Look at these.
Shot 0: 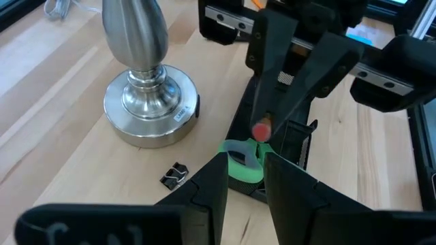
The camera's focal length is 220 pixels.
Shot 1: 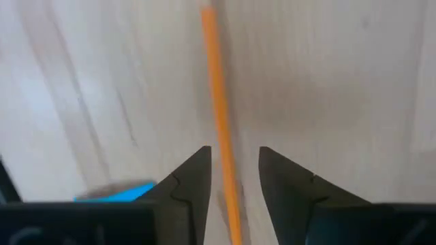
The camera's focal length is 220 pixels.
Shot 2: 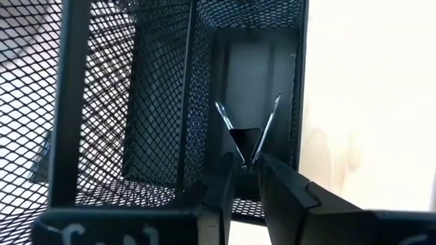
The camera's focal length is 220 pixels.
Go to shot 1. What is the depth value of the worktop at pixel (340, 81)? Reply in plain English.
It's roughly 0.114 meters from the lens.

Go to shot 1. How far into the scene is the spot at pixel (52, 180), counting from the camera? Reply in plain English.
0.167 meters from the camera.

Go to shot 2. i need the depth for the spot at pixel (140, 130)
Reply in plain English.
Estimated at 0.144 meters.

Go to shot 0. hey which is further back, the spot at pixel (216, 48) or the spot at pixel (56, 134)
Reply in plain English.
Farther: the spot at pixel (216, 48)

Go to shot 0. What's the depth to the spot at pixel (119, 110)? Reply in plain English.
It's 0.287 meters away.

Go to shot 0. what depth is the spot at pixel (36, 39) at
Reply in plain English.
0.368 meters from the camera.

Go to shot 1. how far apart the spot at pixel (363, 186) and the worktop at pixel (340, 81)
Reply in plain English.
Around 0.065 meters, point to point.

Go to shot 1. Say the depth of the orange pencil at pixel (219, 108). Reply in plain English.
Depth: 0.127 meters.

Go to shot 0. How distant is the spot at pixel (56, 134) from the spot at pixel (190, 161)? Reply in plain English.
Roughly 0.181 meters.

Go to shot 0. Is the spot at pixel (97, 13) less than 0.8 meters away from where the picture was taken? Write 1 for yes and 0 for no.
1

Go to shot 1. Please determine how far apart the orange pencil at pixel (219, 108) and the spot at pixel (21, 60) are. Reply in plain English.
The distance is about 0.130 meters.

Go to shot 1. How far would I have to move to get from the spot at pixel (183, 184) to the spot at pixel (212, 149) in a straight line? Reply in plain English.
They're about 0.071 meters apart.

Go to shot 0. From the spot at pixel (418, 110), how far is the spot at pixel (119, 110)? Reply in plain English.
Approximately 0.505 meters.

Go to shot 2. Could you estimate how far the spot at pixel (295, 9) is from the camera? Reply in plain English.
Estimated at 0.126 meters.

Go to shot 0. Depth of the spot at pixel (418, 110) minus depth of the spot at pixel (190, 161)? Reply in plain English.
Close to 0.101 meters.

